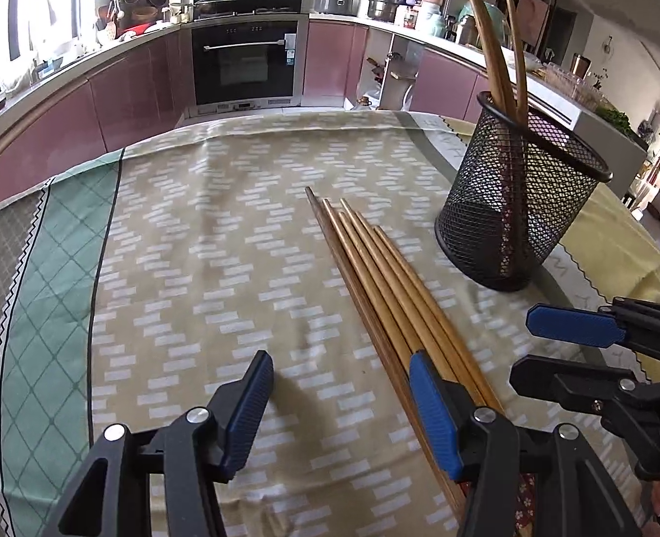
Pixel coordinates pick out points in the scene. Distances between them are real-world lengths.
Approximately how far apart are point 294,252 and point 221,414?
107 mm

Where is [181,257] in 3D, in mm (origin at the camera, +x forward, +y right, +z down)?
(158, -85, -7)

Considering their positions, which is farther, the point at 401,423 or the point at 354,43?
the point at 354,43

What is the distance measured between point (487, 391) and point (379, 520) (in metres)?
0.077

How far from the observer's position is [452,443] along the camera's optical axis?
0.215 ft

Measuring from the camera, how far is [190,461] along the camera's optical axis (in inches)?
2.16

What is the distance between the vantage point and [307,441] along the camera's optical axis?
0.106 metres

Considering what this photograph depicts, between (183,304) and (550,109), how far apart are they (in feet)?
2.828

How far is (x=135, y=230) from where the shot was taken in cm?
16.9

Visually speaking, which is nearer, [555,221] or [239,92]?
[555,221]

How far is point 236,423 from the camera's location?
0.073 m

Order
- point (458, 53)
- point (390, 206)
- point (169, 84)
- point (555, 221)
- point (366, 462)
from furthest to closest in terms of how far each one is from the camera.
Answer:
1. point (169, 84)
2. point (458, 53)
3. point (390, 206)
4. point (555, 221)
5. point (366, 462)

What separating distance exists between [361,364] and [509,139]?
127 mm

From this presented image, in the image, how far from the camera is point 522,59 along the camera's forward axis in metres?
0.131

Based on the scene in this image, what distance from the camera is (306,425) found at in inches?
4.32

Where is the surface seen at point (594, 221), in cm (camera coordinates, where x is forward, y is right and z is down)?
(24.8, 30.9, -5.9)

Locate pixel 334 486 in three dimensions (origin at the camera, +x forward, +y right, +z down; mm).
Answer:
(94, 1, 84)

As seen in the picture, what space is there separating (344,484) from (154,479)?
0.079 metres

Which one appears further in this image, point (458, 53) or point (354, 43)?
point (354, 43)

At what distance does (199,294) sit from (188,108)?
93.06 inches

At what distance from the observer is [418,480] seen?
3.81 inches

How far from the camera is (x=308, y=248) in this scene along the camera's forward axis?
173 mm

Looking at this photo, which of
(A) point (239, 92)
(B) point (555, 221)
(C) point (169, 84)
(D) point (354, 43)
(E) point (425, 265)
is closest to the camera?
(B) point (555, 221)
